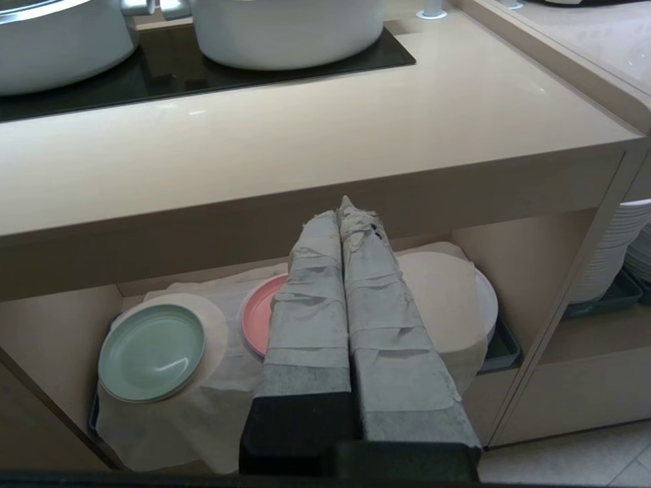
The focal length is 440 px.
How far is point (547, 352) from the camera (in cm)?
81.7
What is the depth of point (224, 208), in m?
0.437
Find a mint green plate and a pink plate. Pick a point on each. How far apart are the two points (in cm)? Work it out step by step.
Mint green plate: pixel (152, 351), depth ~ 78.6 cm
Pink plate: pixel (258, 303), depth ~ 83.8 cm
Difference in the image plane ~ 20.1 cm
Depth difference = 83.8 - 78.6 = 5.2 cm
Total distance = sqrt(difference in the image plane**2 + depth difference**2) = sqrt(20.1**2 + 5.2**2) = 20.8 cm
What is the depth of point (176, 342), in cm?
78.9
